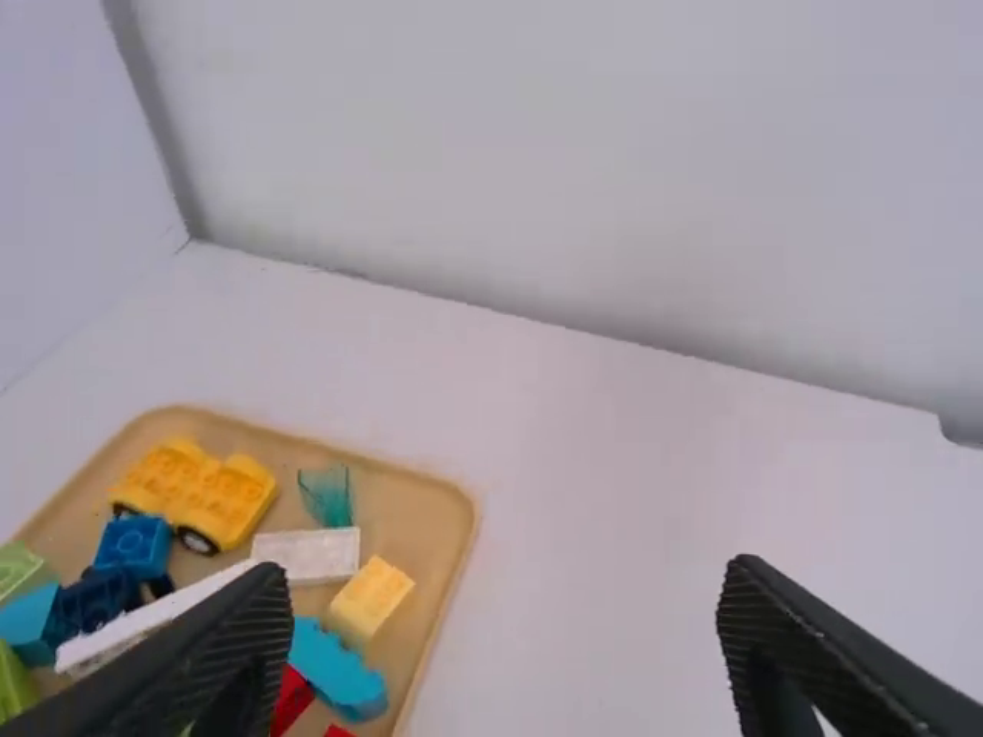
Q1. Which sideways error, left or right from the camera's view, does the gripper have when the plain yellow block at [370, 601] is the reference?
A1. right

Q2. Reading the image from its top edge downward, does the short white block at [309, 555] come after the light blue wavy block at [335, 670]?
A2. no

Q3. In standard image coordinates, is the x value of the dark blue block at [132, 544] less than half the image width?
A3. yes

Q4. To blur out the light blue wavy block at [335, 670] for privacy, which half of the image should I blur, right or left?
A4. left

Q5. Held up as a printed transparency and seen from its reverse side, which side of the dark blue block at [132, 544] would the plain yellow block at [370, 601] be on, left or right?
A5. left

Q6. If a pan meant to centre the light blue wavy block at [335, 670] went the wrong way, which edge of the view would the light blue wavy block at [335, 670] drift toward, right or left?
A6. left

